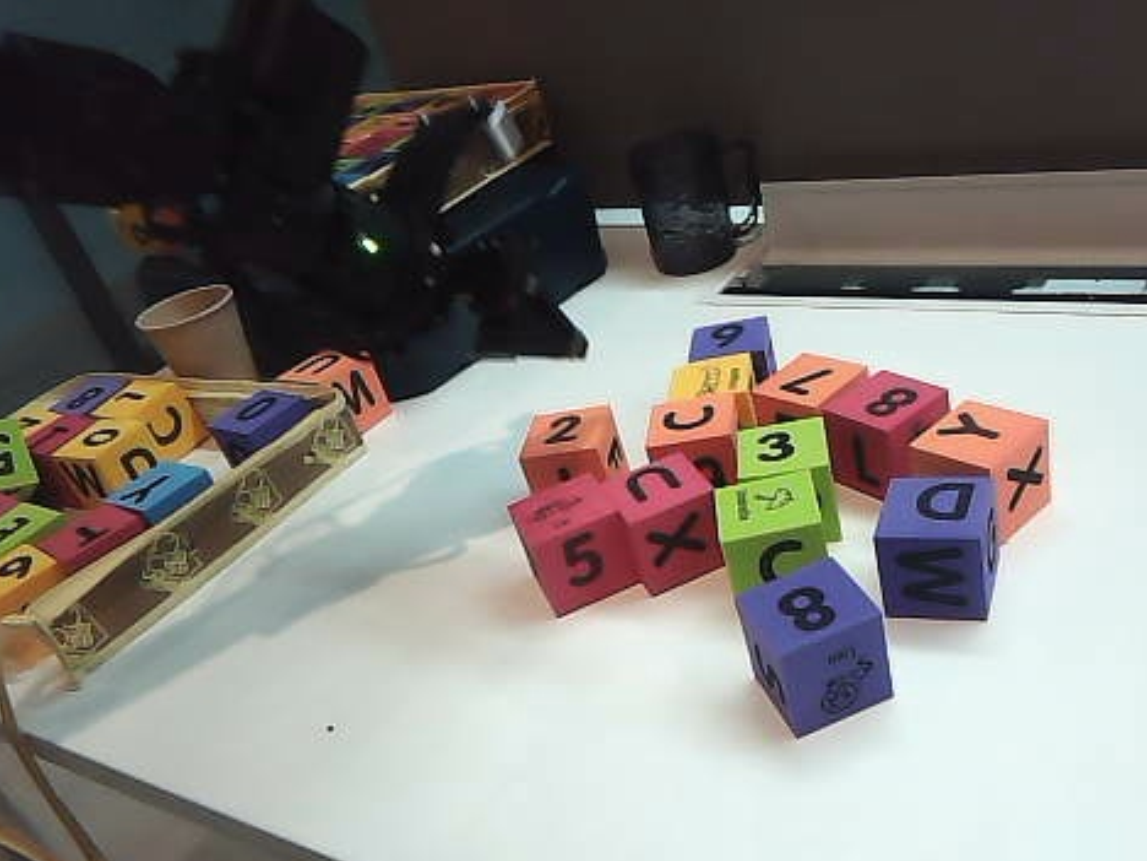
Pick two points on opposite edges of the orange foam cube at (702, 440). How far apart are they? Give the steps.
Actual span: about 5.0 cm
Endpoints: (648, 440), (734, 440)
Span in pixels = 734 - 648 = 86 px
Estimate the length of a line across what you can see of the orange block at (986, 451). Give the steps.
Actual span: about 6.9 cm
Endpoints: (944, 417), (1048, 500)
Span in pixels = sqrt((1048 - 944)^2 + (500 - 417)^2) = 133 px
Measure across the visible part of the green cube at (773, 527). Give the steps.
Actual span: about 5.1 cm
Endpoints: (720, 541), (820, 516)
Span in pixels = sqrt((820 - 720)^2 + (541 - 516)^2) = 103 px
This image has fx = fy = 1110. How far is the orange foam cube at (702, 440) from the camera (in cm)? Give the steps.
Depth = focal length * actual span / span in pixels = 1110 * 5.0 / 86 = 64.5 cm
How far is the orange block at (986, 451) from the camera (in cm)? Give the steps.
Depth = focal length * actual span / span in pixels = 1110 * 6.9 / 133 = 57.6 cm
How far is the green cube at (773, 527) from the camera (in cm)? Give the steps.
Depth = focal length * actual span / span in pixels = 1110 * 5.1 / 103 = 55.0 cm
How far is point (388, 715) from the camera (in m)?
0.579
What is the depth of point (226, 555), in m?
0.739
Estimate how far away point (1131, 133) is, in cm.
80.2
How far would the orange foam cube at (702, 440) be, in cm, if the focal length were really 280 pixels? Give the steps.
Depth = focal length * actual span / span in pixels = 280 * 5.0 / 86 = 16.3 cm
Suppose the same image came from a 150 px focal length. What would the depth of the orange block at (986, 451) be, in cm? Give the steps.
Depth = focal length * actual span / span in pixels = 150 * 6.9 / 133 = 7.8 cm
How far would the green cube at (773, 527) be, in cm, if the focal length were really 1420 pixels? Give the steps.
Depth = focal length * actual span / span in pixels = 1420 * 5.1 / 103 = 70.3 cm
